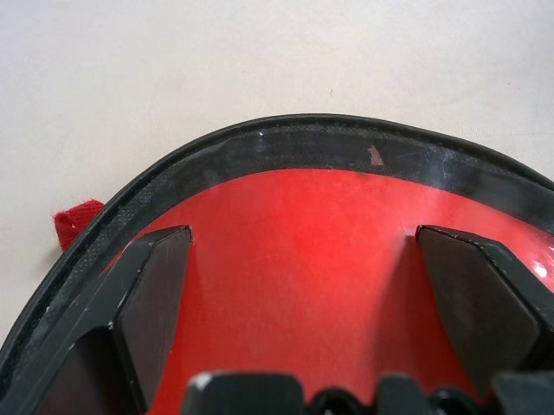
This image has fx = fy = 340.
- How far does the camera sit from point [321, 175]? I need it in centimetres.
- Maybe 11.7 centimetres.
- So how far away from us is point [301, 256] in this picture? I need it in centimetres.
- Around 10.3 centimetres.
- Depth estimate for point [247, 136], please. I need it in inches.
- The camera is 4.9 inches from point [247, 136].
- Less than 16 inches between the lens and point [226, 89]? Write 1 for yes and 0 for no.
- 1
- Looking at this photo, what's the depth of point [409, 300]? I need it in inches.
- 3.8 inches, roughly.
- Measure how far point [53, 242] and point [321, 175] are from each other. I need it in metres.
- Roughly 0.099 metres.
